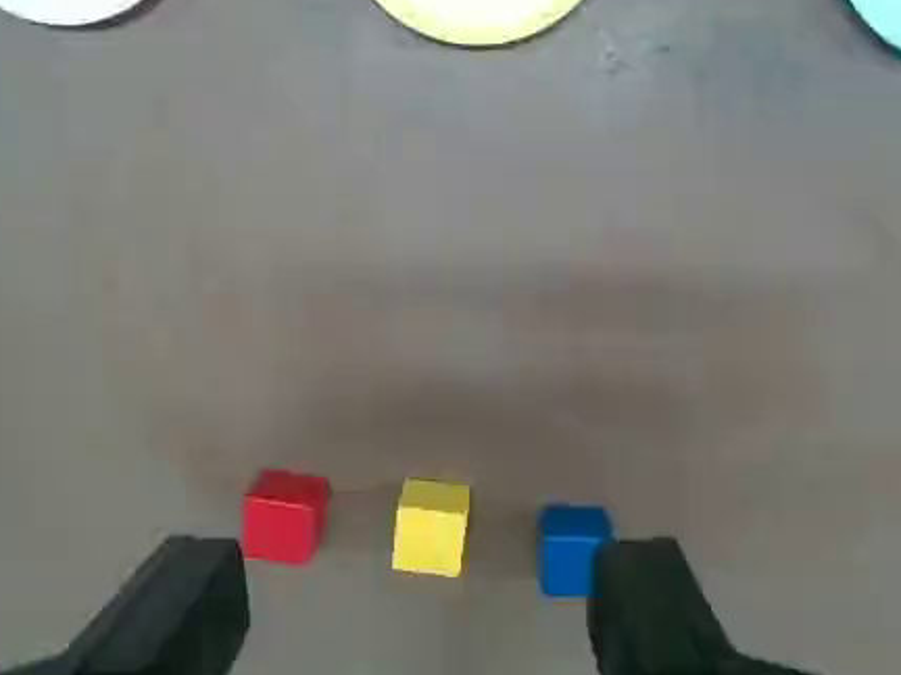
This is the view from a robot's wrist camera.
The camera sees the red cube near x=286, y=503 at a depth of 56.1 cm.
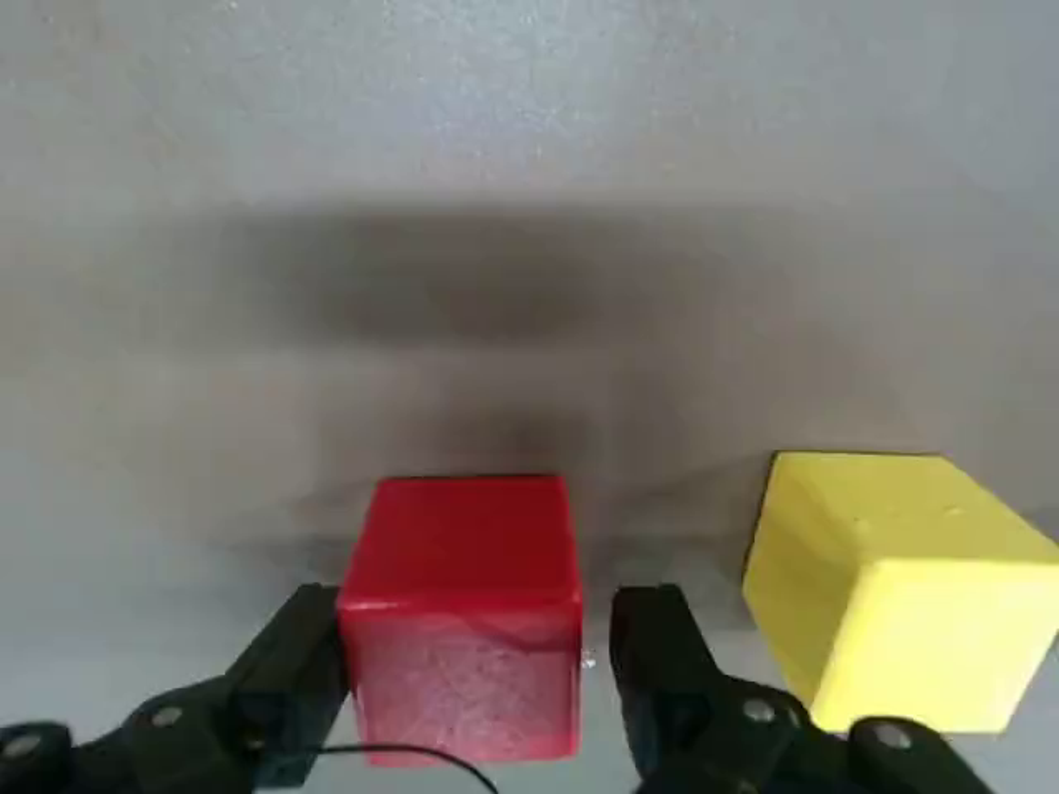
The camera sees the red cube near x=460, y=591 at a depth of 12.3 cm.
